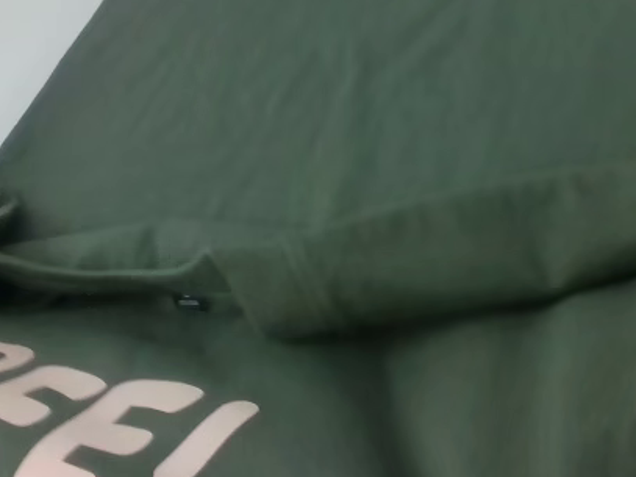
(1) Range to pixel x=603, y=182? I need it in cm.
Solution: 28.7
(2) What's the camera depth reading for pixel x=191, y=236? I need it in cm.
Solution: 41.0
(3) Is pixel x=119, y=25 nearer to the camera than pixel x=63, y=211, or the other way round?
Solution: pixel x=63, y=211
